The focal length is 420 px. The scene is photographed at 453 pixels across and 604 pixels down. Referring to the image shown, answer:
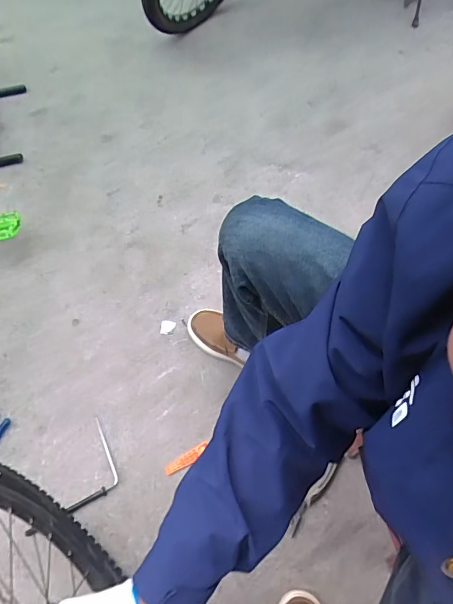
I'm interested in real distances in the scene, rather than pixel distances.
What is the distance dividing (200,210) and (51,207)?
457mm

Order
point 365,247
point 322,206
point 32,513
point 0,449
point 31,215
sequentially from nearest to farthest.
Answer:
point 365,247 < point 32,513 < point 0,449 < point 322,206 < point 31,215

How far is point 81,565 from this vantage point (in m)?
0.758

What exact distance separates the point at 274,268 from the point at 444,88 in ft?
3.556

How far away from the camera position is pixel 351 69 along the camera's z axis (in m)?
1.275

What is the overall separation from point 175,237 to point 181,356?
13.34 inches

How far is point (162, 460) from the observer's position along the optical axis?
2.964 ft

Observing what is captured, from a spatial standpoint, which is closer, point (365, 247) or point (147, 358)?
point (365, 247)

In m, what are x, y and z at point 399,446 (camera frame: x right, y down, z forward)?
(0.120, 0.100, 0.288)

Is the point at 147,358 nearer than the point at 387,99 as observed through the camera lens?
Yes

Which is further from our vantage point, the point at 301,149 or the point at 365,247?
the point at 301,149

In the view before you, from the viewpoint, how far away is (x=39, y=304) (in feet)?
3.639

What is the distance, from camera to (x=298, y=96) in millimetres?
1252

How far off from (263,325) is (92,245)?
0.679 meters

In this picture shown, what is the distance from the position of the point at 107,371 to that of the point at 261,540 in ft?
2.248

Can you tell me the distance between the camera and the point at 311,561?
2.593 feet

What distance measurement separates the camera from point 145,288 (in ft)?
3.580

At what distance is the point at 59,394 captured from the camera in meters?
0.993

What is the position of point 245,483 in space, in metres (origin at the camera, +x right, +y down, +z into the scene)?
(0.018, 0.172, 0.394)

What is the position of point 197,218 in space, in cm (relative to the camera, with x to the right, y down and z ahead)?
(-8.2, -23.5, 117.0)

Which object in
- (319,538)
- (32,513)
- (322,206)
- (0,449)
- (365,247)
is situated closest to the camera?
(365,247)

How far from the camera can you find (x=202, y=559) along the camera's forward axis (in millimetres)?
380

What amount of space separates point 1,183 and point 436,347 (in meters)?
1.392
